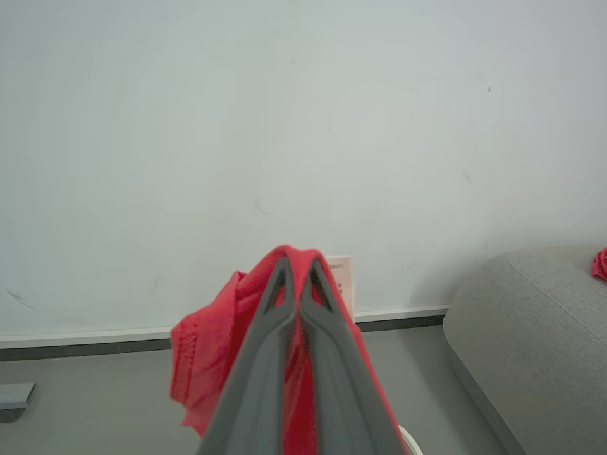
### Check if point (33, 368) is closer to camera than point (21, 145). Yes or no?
No.

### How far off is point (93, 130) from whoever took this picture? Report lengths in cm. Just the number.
46.0

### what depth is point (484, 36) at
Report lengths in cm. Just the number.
52.4

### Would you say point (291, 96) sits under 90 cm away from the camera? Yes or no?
Yes.

